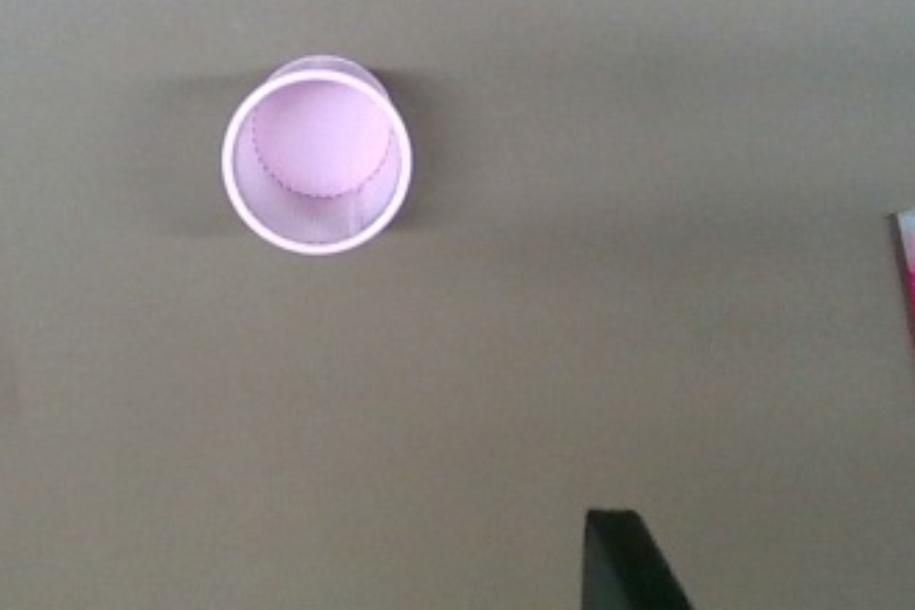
Based on the hand-eye camera, up or down to aim at the pink cup at (x=317, y=153)? -> up
Teleop check — nudging the hand 1 m forward, would it still be short of the pink cup at (x=317, y=153)? -> nope
